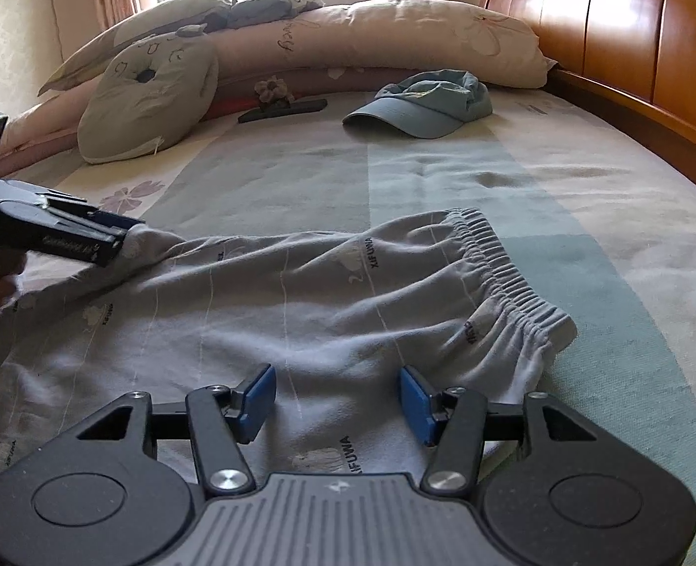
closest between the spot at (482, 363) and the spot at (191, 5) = the spot at (482, 363)
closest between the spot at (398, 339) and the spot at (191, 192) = the spot at (398, 339)
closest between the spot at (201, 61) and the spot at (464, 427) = the spot at (464, 427)
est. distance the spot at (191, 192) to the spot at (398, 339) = 31.1 cm
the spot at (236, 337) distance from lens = 19.2 cm
